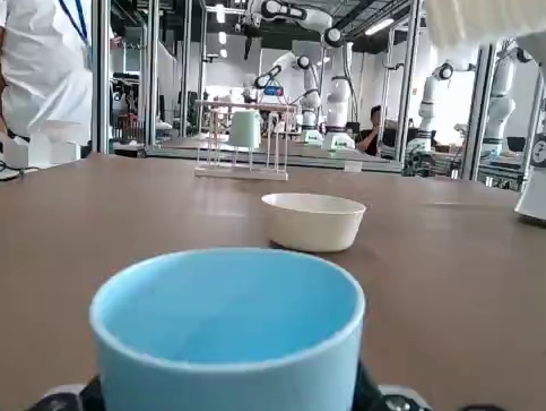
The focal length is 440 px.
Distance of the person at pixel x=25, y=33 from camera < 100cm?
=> No.
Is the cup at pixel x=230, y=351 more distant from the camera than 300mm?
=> No.
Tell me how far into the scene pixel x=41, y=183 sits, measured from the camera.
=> 76.7cm.
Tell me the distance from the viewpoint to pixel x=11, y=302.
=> 29.2cm.
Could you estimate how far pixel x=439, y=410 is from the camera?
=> 21.2cm.
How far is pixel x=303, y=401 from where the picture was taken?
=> 8.8cm.
